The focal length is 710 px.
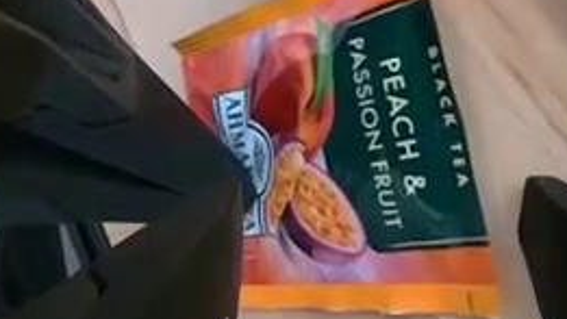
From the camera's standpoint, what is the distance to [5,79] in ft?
0.448

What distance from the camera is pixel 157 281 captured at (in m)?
0.073

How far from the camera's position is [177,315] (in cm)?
7.5

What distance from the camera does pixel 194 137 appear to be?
160mm

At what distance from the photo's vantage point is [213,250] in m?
0.088

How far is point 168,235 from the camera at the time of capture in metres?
0.085

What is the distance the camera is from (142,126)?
0.153 meters

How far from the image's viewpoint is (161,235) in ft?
0.279

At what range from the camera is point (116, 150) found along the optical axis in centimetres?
15.2
